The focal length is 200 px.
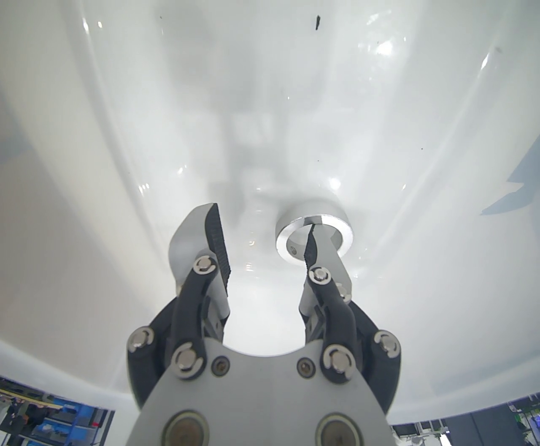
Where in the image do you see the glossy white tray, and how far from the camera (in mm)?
(270, 106), 92 mm

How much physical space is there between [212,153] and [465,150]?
5.43 inches

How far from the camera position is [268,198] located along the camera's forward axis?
0.126 meters

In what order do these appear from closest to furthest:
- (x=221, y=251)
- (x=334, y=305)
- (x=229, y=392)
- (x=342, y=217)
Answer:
1. (x=229, y=392)
2. (x=334, y=305)
3. (x=221, y=251)
4. (x=342, y=217)

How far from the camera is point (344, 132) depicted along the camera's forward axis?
3.92 inches

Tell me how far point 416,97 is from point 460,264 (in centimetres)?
16.2

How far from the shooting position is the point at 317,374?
56 mm

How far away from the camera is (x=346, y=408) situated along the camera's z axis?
0.050 metres

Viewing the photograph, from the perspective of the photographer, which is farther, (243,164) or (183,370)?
(243,164)

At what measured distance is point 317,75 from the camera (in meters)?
0.084

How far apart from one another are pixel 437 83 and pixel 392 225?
0.087 metres

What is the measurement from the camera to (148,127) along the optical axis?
0.099m

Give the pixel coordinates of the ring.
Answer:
(282, 240)

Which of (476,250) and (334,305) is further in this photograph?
(476,250)

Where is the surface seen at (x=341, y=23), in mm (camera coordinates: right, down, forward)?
(30, -78, 72)

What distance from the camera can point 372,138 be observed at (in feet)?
0.331

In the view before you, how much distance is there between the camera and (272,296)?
0.206 meters

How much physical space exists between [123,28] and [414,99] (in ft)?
0.423

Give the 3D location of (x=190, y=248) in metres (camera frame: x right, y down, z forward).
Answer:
(-0.034, 0.011, 0.095)
